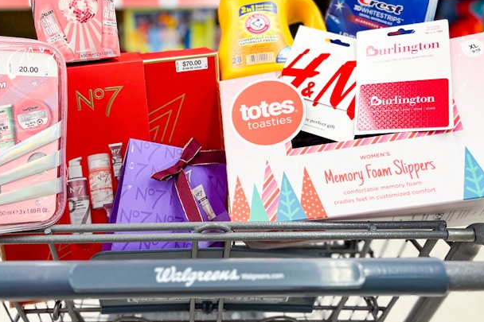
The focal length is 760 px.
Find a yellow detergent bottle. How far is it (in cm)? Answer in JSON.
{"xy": [259, 14], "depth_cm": 89.1}
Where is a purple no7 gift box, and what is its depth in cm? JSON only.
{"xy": [164, 192], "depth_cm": 82.7}
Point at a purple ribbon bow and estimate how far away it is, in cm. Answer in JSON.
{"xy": [181, 177], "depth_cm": 81.6}
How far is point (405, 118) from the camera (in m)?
0.770
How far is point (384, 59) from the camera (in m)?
0.789
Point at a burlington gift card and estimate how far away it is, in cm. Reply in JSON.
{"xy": [403, 79], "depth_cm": 78.0}
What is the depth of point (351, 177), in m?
0.755
